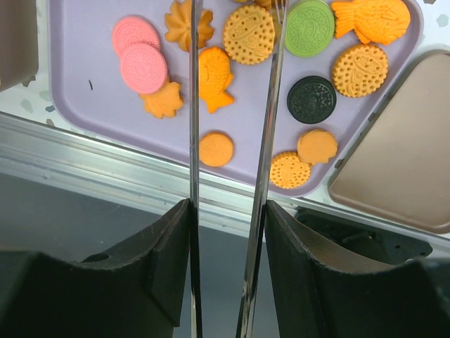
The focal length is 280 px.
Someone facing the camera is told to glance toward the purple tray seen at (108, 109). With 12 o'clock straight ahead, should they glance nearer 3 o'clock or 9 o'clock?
3 o'clock
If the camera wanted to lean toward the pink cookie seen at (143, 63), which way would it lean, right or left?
left
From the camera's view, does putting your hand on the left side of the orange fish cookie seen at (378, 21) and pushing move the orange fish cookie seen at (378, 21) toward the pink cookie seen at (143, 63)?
no
